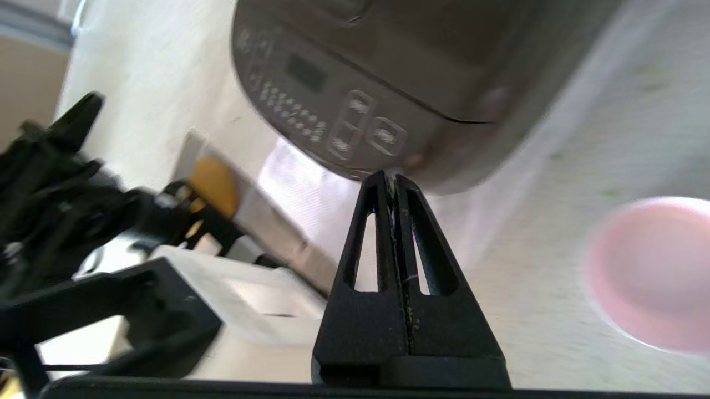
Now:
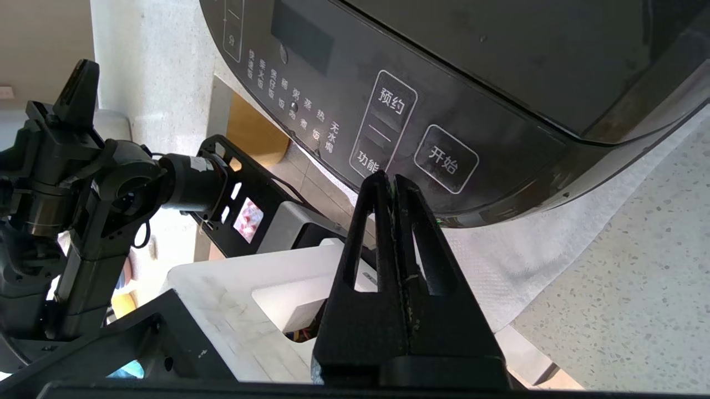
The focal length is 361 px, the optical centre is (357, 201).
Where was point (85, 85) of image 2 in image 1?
[88, 112]
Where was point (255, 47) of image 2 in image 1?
[272, 80]
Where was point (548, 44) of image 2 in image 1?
[435, 75]
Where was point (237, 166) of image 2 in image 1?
[200, 206]
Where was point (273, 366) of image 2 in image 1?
[244, 319]
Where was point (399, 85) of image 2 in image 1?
[364, 97]
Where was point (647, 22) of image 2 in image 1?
[470, 66]
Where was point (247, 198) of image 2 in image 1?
[207, 233]
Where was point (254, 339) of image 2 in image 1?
[228, 301]
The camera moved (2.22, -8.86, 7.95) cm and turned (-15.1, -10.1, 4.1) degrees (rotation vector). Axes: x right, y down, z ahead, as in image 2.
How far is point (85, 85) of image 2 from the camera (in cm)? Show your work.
Same point in image 1: (88, 112)
Lens distortion: small
Corrected for the turn = (88, 112) rotated by (15.1, 10.1, -4.1) degrees = (149, 36)
Shift in x = 149 − 85 = 64 px
Pixels from centre = 149 − 357 = -208 px
Depth = (focal length × move right − pixels from centre × move ahead) ÷ shift = (361 × 2.22 − (-208) × 7.95) ÷ 64 = (801.42 − (-1653.6)) ÷ 64 = 2455.02 ÷ 64 = 38.4 cm
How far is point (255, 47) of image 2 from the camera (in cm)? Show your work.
Same point in image 1: (272, 80)
Lens distortion: small
Corrected for the turn = (272, 80) rotated by (15.1, 10.1, -4.1) degrees = (318, -28)
Shift in y = -28 − 47 = -75 px
Pixels from centre = -28 − 201 = -229 px
Depth = (focal length × move down − pixels from centre × move ahead) ÷ shift = (361 × (-8.86) − (-229) × 7.95) ÷ (-75) = (-3198.46 − (-1820.55)) ÷ (-75) = -1377.91 ÷ (-75) = 18.4 cm
